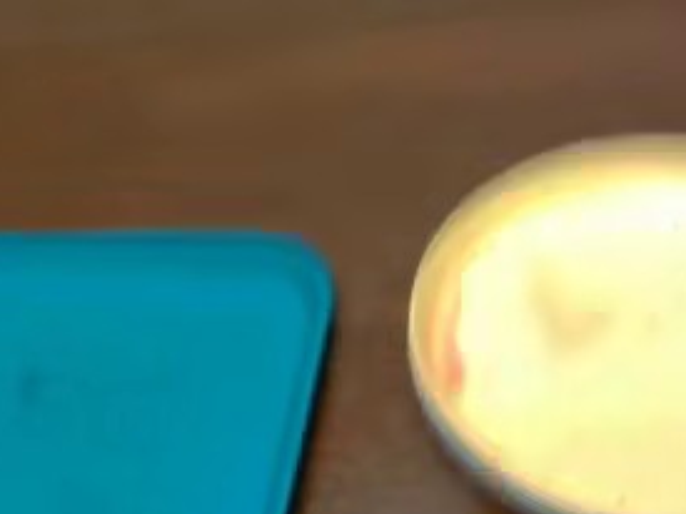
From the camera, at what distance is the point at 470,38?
0.552 m

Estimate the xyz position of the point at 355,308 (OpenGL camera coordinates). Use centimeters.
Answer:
(0.4, -2.6, -41.3)

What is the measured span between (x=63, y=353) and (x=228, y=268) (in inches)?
3.97

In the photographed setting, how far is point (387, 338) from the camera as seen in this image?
39.8 centimetres

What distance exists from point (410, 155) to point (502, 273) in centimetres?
11.6

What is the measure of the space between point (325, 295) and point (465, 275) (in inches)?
2.58

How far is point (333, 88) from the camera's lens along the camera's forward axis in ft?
1.780

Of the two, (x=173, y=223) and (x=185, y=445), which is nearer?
(x=185, y=445)

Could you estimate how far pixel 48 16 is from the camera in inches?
24.70

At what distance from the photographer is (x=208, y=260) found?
1.449ft

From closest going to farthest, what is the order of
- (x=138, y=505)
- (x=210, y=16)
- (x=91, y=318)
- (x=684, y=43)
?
(x=138, y=505), (x=91, y=318), (x=684, y=43), (x=210, y=16)

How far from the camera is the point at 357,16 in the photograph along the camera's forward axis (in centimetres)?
58.0

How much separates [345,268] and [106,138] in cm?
22.4

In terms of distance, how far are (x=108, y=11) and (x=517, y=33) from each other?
0.300 metres

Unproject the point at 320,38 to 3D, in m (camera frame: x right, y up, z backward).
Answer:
(-0.018, 0.154, -0.585)

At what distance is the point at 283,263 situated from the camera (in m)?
0.427

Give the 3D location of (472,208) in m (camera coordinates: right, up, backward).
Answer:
(0.058, 0.023, -0.400)

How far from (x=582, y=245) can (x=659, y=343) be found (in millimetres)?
57

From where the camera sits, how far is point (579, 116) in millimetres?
483

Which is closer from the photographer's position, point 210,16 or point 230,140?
point 230,140

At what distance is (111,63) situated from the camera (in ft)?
2.042

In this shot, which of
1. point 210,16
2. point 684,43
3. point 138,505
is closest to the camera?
point 138,505

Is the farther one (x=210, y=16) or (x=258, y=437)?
(x=210, y=16)
